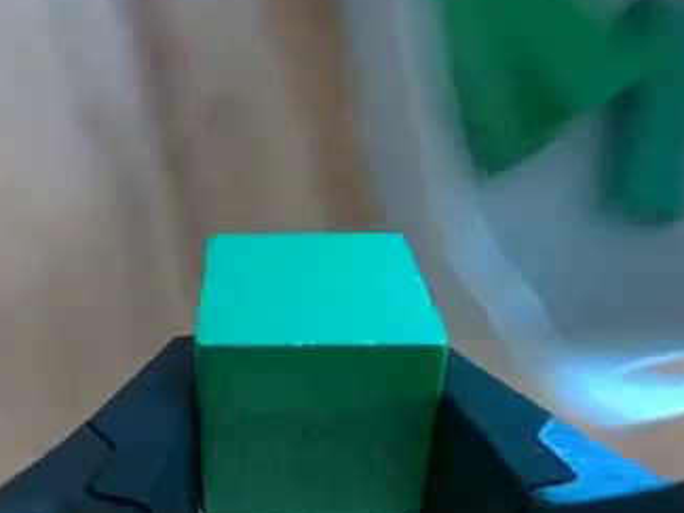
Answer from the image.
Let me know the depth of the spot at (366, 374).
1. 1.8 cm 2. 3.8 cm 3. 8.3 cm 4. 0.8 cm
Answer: 3. 8.3 cm
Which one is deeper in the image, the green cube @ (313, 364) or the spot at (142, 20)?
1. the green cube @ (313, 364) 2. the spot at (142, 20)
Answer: 2. the spot at (142, 20)
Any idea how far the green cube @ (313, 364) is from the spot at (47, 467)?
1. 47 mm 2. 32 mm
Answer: 2. 32 mm
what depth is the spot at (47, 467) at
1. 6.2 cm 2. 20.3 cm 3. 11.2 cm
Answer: 1. 6.2 cm
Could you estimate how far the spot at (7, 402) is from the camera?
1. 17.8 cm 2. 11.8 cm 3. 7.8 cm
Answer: 1. 17.8 cm
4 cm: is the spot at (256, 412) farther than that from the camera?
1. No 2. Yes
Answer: 2. Yes
